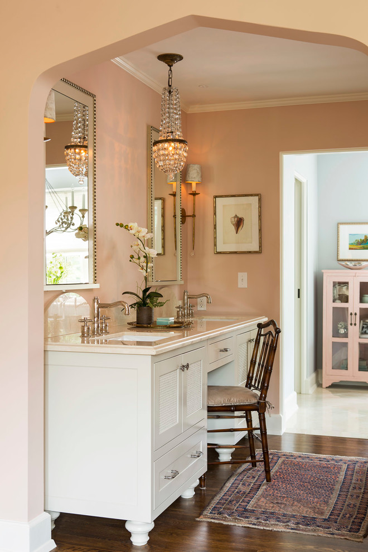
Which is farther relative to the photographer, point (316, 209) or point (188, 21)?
point (316, 209)

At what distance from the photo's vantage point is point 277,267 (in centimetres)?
463

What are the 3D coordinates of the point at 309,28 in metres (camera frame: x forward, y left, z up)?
(2.11, -0.45, 0.88)

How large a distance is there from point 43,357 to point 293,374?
124 inches

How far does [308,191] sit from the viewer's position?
6.30 metres

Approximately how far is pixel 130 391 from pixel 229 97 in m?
2.80

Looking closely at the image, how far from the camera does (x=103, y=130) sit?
345 cm

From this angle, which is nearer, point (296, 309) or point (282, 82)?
point (282, 82)

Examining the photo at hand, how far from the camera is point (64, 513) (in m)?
2.90

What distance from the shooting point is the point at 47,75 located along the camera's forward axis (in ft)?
8.45

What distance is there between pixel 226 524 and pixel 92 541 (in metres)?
0.64

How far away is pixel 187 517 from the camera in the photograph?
2885mm

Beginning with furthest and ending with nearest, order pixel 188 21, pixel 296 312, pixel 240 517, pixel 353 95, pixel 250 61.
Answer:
1. pixel 296 312
2. pixel 353 95
3. pixel 250 61
4. pixel 240 517
5. pixel 188 21

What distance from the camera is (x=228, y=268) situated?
188 inches

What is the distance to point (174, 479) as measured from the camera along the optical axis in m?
2.75

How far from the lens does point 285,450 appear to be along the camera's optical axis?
4047 millimetres

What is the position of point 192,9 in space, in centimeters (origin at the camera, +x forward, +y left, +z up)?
(228, -3, 103)

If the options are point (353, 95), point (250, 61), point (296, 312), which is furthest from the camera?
point (296, 312)

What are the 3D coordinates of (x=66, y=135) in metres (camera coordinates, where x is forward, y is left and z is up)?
(3.06, 0.61, 0.72)

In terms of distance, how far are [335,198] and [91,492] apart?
5124mm

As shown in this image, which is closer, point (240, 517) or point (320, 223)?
point (240, 517)

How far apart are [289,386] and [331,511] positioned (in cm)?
215

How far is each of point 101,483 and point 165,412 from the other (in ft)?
1.33
